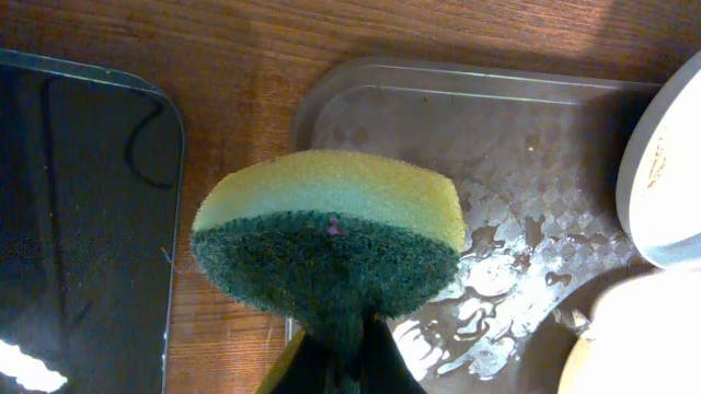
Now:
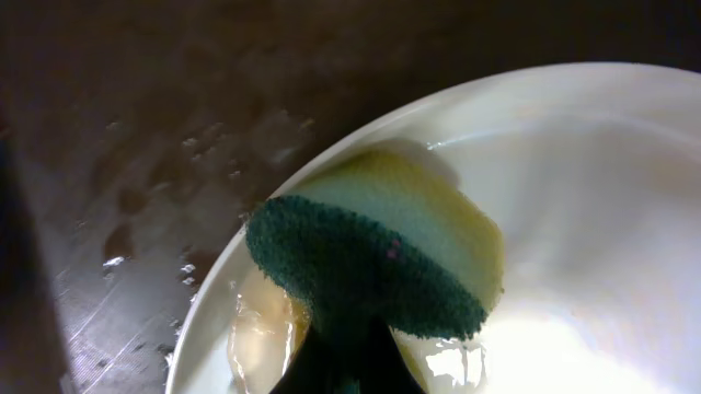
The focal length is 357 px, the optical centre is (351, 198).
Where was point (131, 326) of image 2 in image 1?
hidden
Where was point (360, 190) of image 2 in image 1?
moved
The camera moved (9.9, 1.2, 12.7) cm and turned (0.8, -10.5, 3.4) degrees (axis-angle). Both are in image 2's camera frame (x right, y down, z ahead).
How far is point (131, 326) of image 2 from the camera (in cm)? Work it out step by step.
Match in image 1: hidden, so can't triangulate
Depth ≈ 10.1 cm
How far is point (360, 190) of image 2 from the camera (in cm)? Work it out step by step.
Match in image 1: it moved, so can't triangulate
Depth ≈ 8.2 cm
